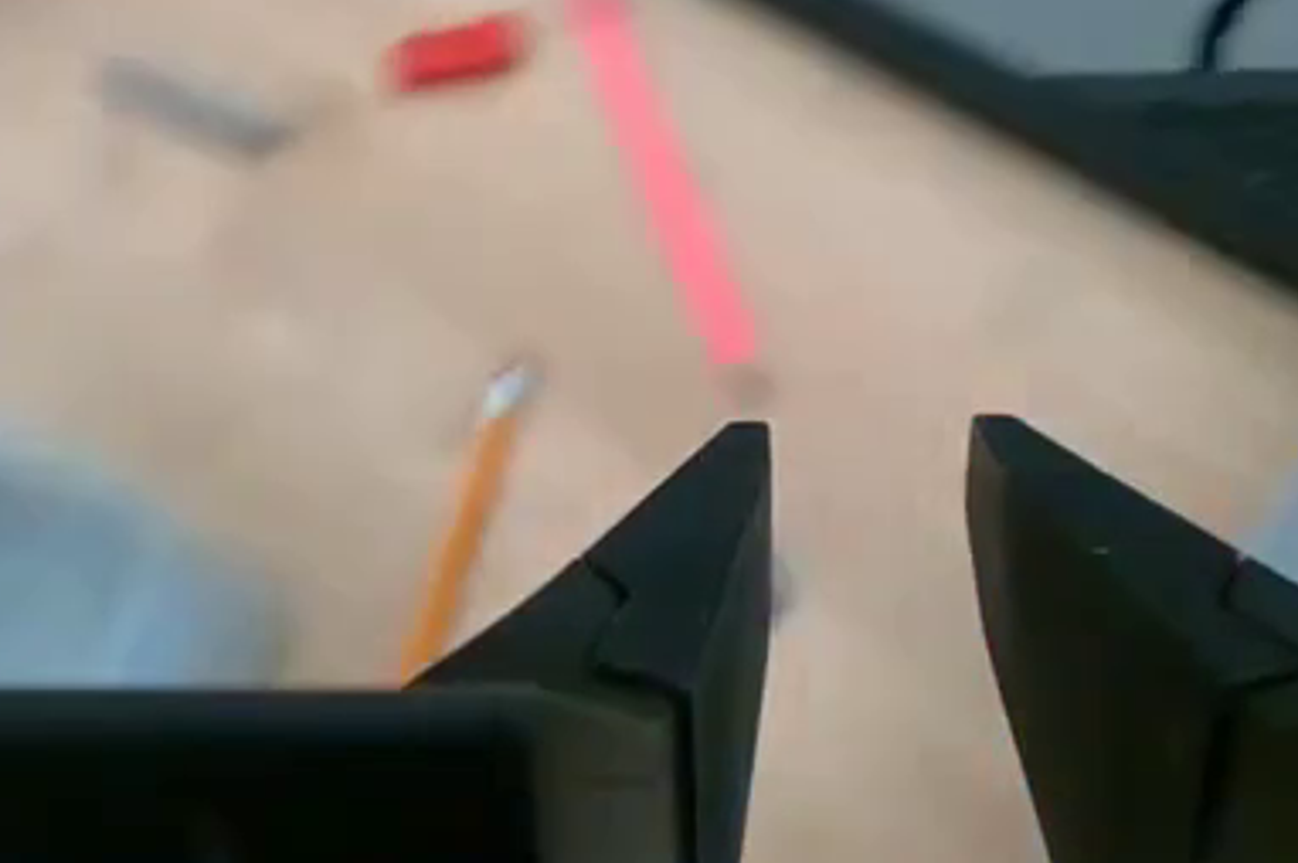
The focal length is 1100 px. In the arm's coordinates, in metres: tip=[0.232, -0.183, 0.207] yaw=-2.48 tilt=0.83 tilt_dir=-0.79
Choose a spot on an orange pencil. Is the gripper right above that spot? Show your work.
Orange pencil: pixel (507, 389)
Going straight down, the gripper lands at: (902, 687)
Gap right in the image: about -0.121 m
Gap up in the image: about 0.090 m
Image right, in the arm's axes = (cos(yaw), sin(yaw)) = (cos(-2.48), sin(-2.48)) = (-0.789, -0.614)
Image up, in the arm's axes = (-sin(yaw), cos(yaw)) = (0.614, -0.789)
Move = gap right * image right + gap up * image up = -0.121 * (-0.789, -0.614) + 0.090 * (0.614, -0.789) = (0.151, 0.003) m
New position = tip + move = (0.232, -0.183) + (0.151, 0.003) = (0.383, -0.180) m
Distance to move = sqrt(0.151^2 + 0.003^2) = 0.151 m
Lined up (within 0.02 m)? 0.151 >= 0.02, so no
